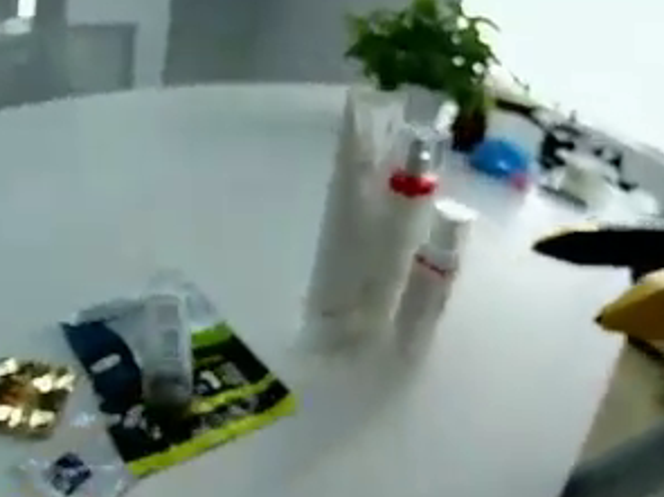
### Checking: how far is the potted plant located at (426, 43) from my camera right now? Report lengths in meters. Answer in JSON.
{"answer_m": 0.967}

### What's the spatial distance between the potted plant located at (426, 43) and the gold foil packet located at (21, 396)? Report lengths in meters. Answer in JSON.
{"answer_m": 0.988}

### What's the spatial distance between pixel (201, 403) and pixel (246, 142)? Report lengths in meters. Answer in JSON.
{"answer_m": 0.576}

